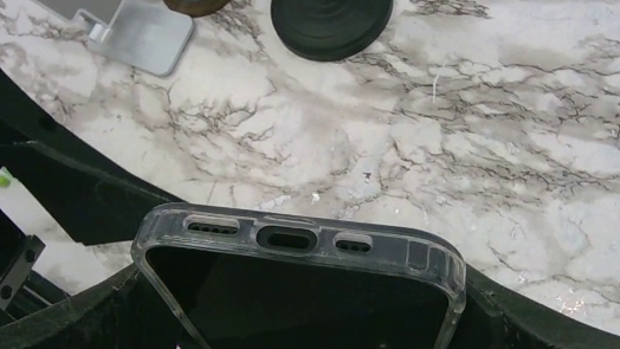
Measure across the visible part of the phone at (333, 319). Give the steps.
Real size: about 7.3 cm
Edges: (164, 297), (451, 335)
Size in the image = sqrt((451 - 164)^2 + (335 - 297)^2) = 290 px
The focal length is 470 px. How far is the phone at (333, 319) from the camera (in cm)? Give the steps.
Depth = focal length * real size / size in the image = 470 * 7.3 / 290 = 11.8 cm
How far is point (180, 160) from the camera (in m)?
0.427
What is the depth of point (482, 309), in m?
0.093
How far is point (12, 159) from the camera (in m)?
0.188
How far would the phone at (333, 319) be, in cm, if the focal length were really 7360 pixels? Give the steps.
Depth = focal length * real size / size in the image = 7360 * 7.3 / 290 = 185.3 cm
